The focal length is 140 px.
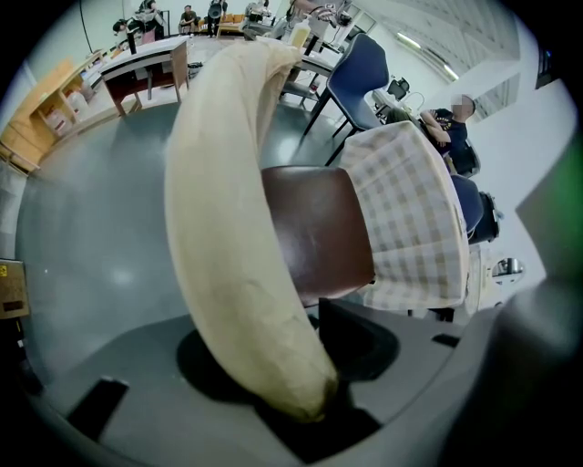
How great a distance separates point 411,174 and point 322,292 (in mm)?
459

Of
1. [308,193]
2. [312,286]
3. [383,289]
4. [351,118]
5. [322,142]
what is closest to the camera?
[312,286]

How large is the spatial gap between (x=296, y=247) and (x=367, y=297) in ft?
1.57

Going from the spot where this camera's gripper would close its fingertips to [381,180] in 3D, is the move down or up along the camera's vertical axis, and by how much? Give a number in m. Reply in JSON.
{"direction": "up", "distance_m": 0.255}

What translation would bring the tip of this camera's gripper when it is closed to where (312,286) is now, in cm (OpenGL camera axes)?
(4.2, -5.9, -16.5)

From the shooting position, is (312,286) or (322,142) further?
(322,142)

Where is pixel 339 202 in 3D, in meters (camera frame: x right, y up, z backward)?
(0.131, 0.080, -0.340)

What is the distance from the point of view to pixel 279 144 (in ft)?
2.83

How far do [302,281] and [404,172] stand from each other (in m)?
0.48

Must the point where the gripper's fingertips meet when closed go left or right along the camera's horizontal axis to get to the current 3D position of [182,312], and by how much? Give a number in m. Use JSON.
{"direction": "left", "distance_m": 0.540}

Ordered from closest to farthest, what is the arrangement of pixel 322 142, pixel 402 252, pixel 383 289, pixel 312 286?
pixel 312 286
pixel 402 252
pixel 383 289
pixel 322 142

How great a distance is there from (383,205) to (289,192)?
0.40 m

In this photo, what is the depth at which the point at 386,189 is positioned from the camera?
17.06 inches

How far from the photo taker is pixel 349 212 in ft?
1.14

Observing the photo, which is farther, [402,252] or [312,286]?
[402,252]

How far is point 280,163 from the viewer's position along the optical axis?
83.4cm

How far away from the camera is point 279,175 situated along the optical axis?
0.31 meters

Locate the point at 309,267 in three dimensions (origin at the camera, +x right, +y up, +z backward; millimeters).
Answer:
(42, -72, -281)

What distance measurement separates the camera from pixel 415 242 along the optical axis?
36.6 centimetres

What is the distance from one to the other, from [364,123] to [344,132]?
734mm

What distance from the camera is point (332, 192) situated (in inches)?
13.39

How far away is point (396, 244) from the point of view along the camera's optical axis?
437mm

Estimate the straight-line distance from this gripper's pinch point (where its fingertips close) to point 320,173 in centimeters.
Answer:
32.8

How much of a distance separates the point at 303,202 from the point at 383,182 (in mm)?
363

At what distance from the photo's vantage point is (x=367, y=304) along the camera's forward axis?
509mm

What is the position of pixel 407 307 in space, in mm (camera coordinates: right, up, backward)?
(433, -271, -371)
